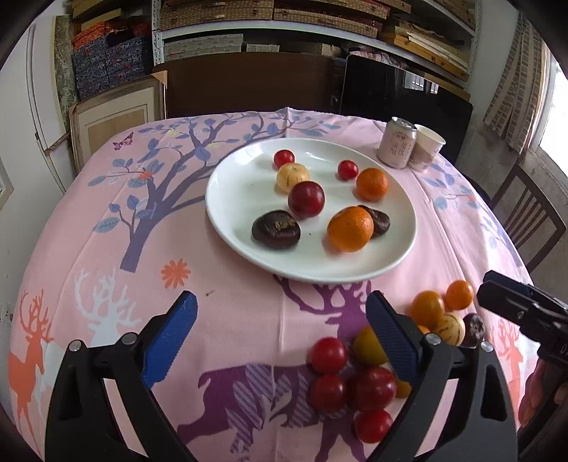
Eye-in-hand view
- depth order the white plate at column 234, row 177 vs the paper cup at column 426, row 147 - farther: The paper cup.
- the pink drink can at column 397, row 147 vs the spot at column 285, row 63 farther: The spot at column 285, row 63.
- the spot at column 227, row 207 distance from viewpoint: 0.240 meters.
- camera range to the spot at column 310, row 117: 0.477 meters.
